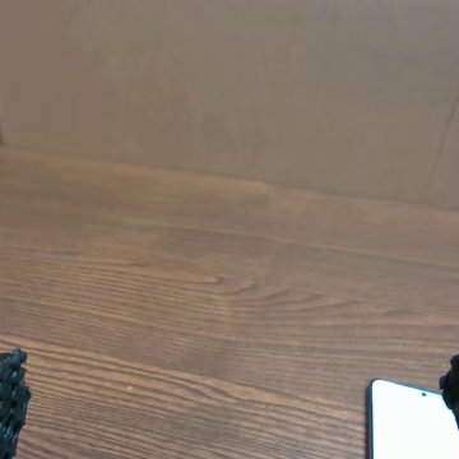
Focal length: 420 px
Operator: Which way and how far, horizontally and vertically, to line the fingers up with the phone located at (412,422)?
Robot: Right 5.0 in, down 6.6 in
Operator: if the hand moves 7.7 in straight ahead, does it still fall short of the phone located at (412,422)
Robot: No
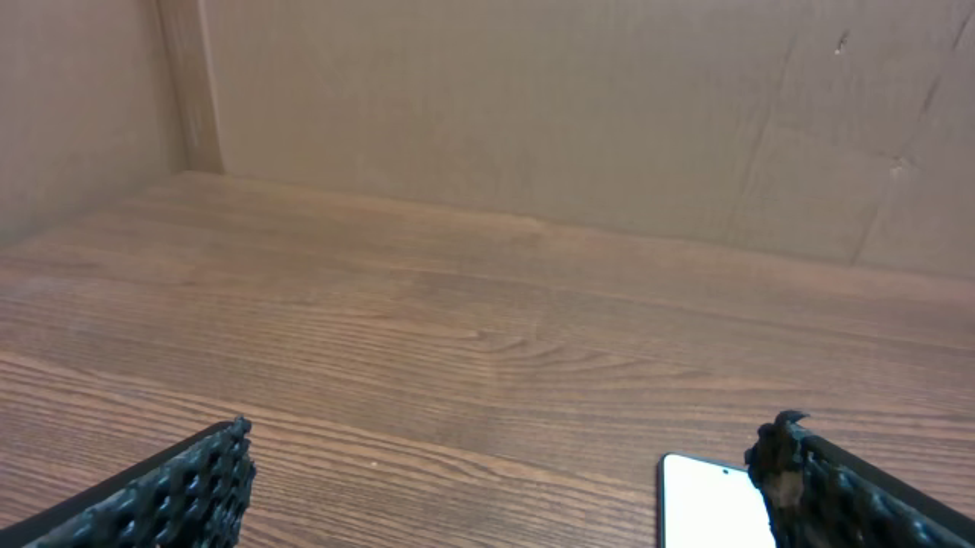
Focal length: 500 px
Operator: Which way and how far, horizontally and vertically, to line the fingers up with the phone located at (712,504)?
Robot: Right 5.1 in, down 6.7 in
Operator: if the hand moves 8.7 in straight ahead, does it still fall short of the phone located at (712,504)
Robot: No
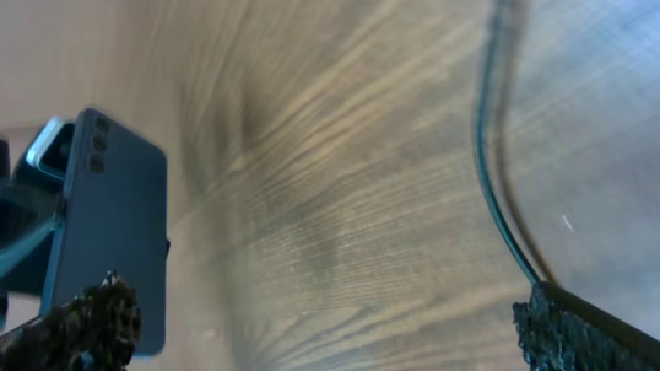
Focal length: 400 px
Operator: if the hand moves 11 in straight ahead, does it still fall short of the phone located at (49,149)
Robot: No
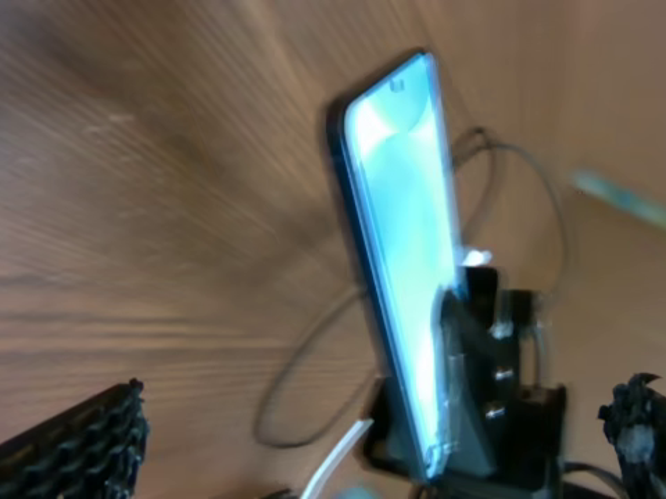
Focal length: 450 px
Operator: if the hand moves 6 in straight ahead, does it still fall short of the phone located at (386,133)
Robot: No
